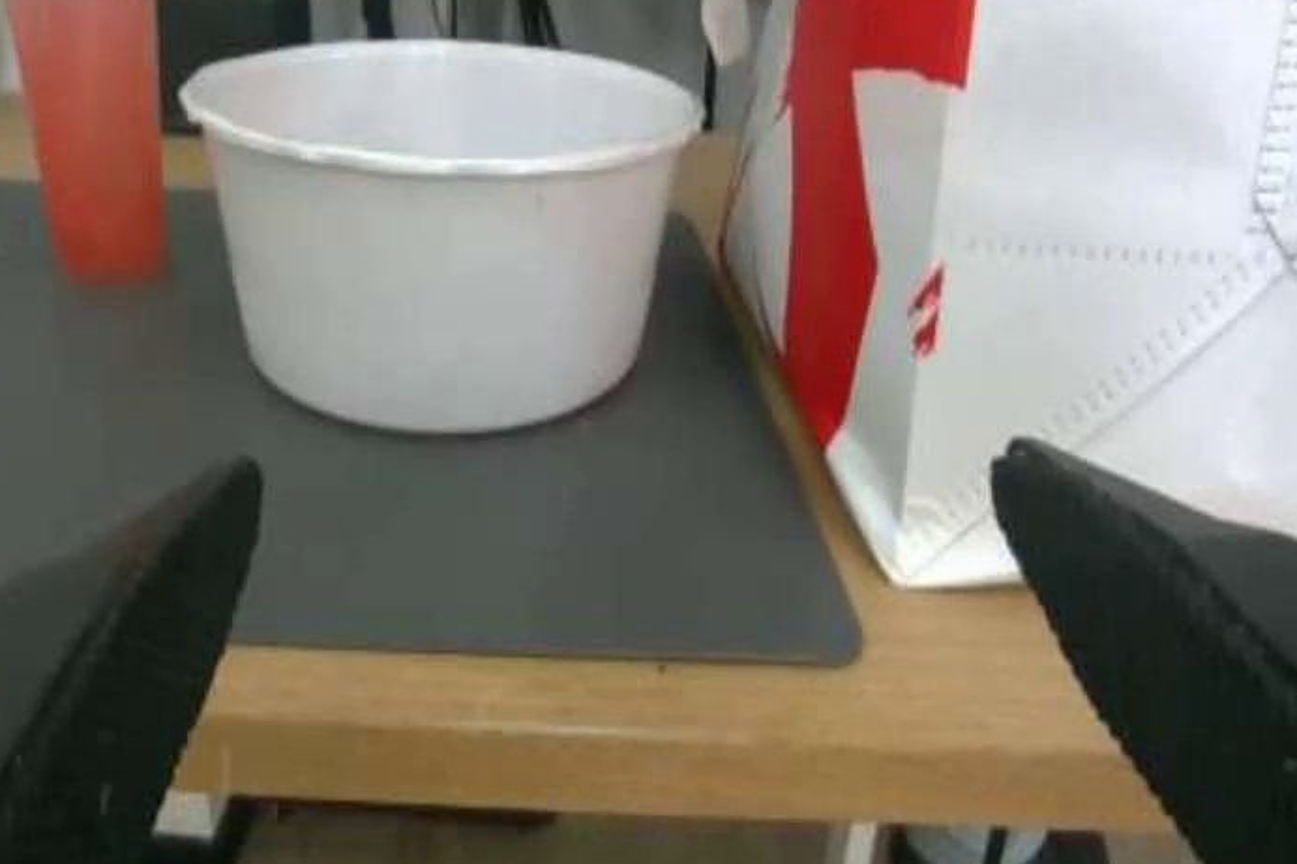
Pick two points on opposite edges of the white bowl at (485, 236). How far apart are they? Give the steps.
True span ~ 18.5 cm
Opposite edges: (222, 236), (664, 236)
Span in the image = 664 - 222 = 442 px
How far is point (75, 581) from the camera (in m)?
0.093
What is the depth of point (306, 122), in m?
0.487
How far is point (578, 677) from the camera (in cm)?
26.2
